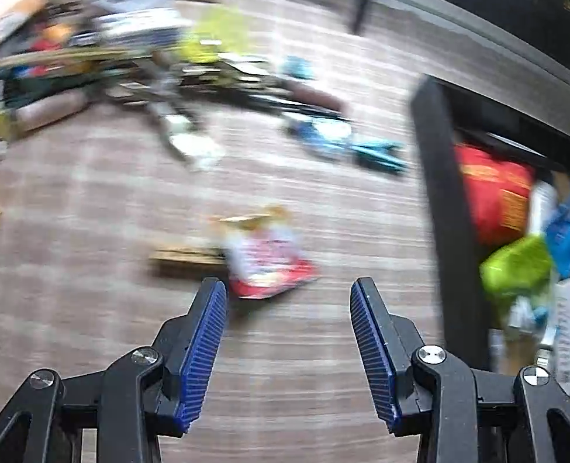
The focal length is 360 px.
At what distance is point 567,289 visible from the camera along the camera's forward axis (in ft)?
0.896

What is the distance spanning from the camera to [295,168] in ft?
0.944

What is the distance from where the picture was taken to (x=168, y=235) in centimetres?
24.0

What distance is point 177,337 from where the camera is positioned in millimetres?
87

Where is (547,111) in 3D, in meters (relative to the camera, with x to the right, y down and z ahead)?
(0.456, -0.194, 0.476)

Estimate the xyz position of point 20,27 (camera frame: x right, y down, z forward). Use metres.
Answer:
(-0.267, -0.193, 0.242)

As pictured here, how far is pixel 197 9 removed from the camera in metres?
0.337

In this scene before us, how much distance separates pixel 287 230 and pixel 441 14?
48.7 centimetres

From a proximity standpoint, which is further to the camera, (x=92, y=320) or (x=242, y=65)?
(x=242, y=65)

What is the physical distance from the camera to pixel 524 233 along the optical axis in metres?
0.284

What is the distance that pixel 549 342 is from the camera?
0.883ft

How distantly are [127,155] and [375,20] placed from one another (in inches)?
14.74

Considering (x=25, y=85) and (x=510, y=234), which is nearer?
(x=25, y=85)

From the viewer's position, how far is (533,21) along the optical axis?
0.486 meters

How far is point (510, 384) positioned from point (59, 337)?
0.772ft

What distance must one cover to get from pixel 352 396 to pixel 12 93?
362mm

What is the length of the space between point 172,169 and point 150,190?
0.024 meters

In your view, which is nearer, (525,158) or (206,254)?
(206,254)

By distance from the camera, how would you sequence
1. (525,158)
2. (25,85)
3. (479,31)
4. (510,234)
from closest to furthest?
(25,85) → (510,234) → (525,158) → (479,31)

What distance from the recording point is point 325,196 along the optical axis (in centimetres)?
28.5

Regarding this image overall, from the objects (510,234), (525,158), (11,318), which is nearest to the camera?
(11,318)

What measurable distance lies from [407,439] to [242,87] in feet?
1.037

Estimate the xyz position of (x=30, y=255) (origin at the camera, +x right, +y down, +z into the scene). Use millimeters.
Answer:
(-176, 21, 204)
